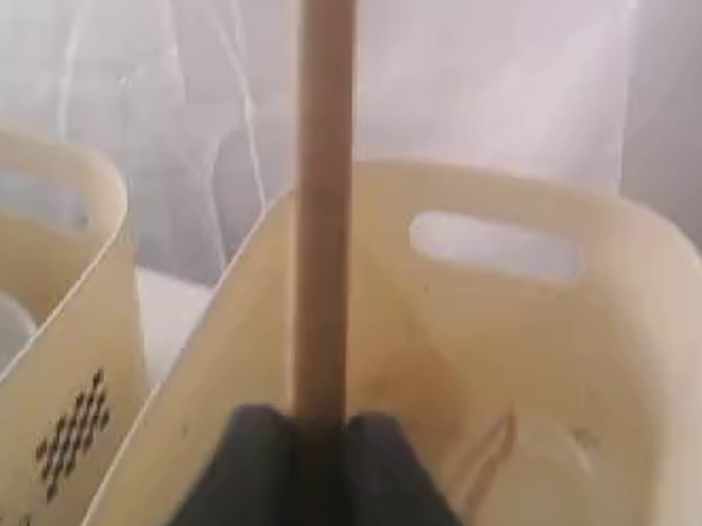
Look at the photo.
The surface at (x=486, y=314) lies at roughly 506 mm from the camera.
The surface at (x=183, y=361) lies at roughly 391 mm from the camera.
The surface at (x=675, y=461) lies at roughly 412 mm from the camera.
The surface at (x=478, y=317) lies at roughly 510 mm from the camera.
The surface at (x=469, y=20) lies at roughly 498 mm from the camera.
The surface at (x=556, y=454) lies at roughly 514 mm from the camera.
